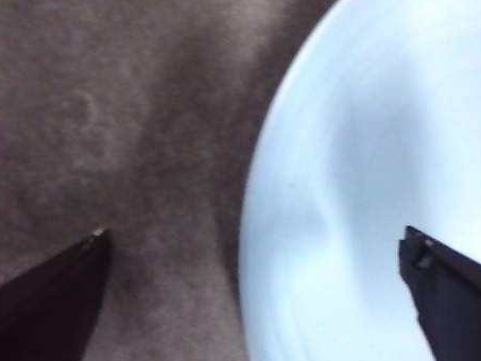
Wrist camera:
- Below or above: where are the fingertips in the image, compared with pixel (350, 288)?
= above
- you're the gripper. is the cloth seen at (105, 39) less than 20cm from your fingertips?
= yes
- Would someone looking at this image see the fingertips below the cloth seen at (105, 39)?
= yes
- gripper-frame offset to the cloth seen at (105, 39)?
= left 4.4cm, then up 5.2cm, then forward 2.9cm
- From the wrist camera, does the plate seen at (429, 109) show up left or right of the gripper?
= right
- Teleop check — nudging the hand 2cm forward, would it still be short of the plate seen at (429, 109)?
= yes
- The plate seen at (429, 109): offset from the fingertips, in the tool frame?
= right 5.7cm, then up 2.8cm, then forward 3.8cm
